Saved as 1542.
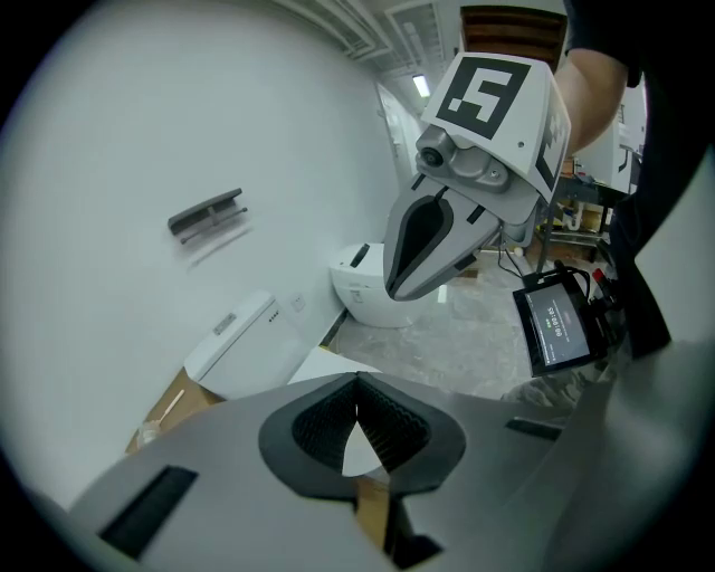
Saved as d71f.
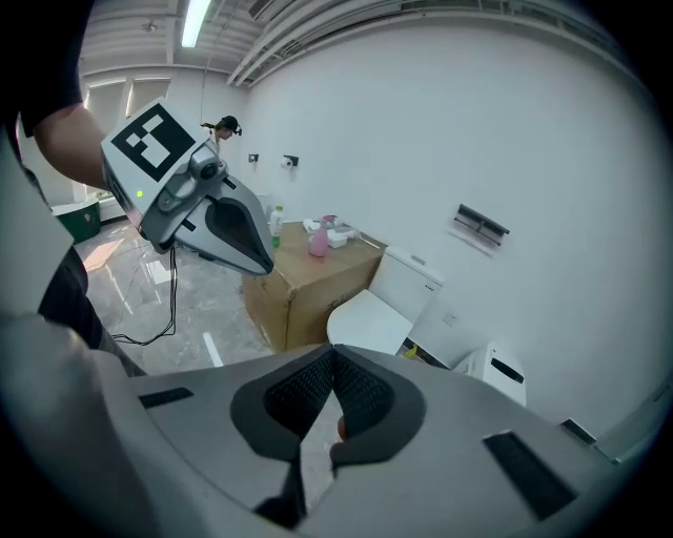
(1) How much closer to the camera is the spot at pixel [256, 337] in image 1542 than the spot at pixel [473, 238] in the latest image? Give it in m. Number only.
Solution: 0.24
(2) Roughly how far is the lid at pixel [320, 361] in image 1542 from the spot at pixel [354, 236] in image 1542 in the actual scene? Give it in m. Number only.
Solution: 1.09
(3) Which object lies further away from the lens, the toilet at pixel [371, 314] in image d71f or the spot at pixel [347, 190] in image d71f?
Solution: spot at pixel [347, 190] in image d71f
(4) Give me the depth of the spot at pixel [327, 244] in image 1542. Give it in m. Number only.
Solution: 1.14
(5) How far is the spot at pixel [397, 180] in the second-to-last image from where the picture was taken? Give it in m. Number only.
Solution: 2.38
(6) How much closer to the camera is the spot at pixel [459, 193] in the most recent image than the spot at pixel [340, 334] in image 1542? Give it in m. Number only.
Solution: 0.55
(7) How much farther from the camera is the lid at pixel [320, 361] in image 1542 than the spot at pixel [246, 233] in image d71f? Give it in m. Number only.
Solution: 0.46
